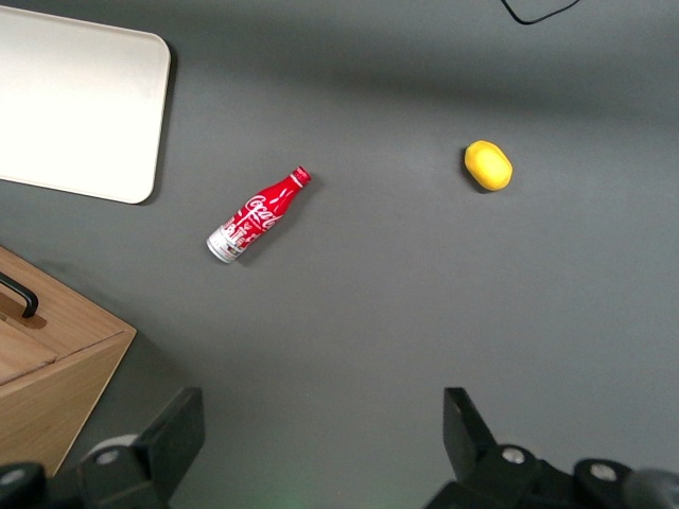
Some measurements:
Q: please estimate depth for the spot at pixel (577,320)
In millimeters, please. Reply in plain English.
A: It's 666 millimetres away.
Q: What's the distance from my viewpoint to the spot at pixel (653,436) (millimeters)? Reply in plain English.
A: The spot at pixel (653,436) sits about 679 millimetres away.
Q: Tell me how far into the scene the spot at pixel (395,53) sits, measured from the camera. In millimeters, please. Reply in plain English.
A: 638 millimetres or so.
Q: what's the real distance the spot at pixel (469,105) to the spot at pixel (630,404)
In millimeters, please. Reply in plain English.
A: About 562 millimetres.
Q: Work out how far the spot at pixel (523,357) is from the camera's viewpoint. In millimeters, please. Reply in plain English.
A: Looks like 674 millimetres.
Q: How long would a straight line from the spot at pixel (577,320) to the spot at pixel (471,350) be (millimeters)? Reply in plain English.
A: I get 180 millimetres.
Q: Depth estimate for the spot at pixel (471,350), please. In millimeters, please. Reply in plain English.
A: 675 millimetres or so.
